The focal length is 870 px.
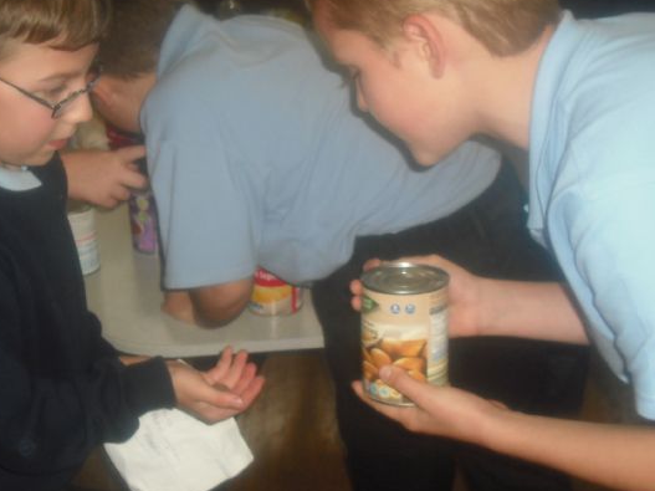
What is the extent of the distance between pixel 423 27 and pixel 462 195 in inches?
19.5

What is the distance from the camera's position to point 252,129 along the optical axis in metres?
1.30

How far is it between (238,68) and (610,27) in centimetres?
56

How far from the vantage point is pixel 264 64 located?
4.33 feet

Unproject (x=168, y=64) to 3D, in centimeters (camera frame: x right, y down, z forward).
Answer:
(-26, -29, 139)

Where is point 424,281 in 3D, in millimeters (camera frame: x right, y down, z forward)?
(121, 45, 1099)

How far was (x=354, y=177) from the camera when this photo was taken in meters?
1.36

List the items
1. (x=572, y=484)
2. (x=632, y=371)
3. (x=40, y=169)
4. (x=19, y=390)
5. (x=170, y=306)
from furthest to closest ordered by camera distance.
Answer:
(x=572, y=484) → (x=170, y=306) → (x=40, y=169) → (x=19, y=390) → (x=632, y=371)

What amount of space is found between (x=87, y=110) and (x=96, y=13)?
124mm

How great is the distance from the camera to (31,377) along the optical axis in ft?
3.34

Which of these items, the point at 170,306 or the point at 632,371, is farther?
the point at 170,306

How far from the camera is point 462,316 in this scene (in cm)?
129

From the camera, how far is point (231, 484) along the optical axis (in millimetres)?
2214

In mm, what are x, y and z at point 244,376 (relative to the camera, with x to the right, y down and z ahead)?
(-118, 184, 1229)

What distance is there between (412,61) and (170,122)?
419 millimetres

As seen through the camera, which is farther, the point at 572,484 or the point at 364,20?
the point at 572,484

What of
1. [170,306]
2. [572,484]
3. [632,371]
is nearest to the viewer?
[632,371]

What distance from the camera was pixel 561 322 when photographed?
1264mm

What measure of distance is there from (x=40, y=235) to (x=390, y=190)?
1.79 feet

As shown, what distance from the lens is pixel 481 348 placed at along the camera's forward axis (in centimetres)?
145

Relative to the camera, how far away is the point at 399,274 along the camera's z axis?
44.4 inches

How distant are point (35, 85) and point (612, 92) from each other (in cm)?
66
